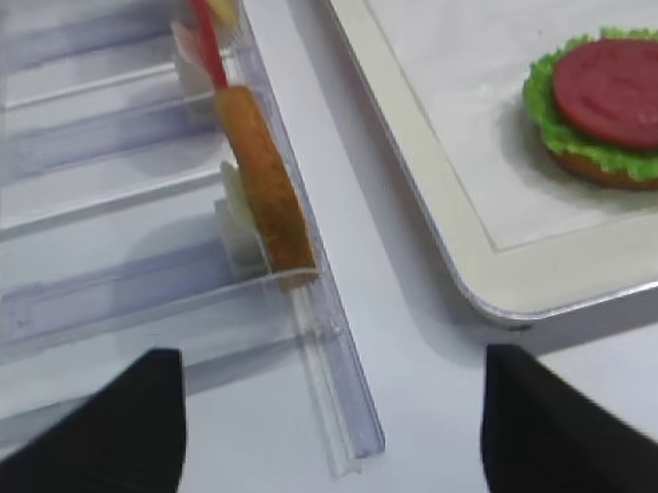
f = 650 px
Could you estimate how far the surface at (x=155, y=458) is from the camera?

103 mm

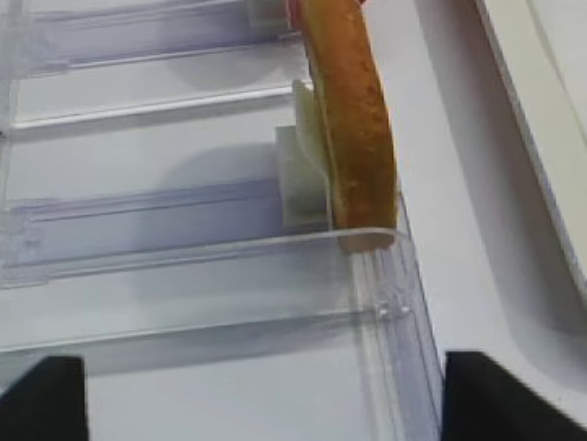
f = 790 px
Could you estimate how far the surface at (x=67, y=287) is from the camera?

325 mm

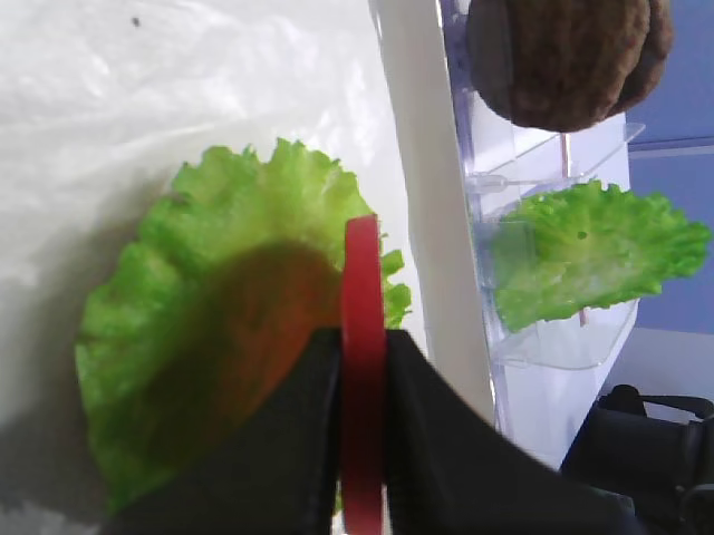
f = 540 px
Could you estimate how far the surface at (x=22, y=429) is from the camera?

123 mm

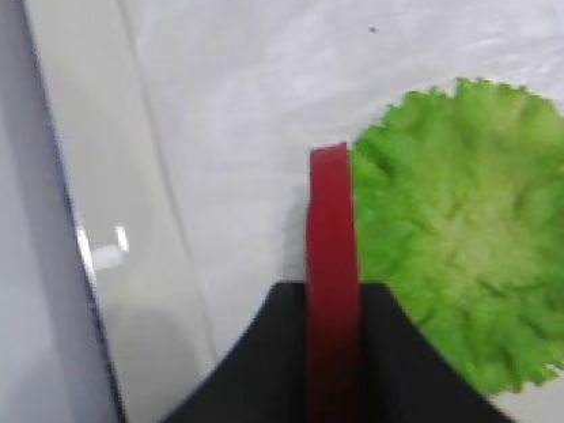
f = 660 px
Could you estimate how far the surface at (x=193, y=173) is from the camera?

260 mm

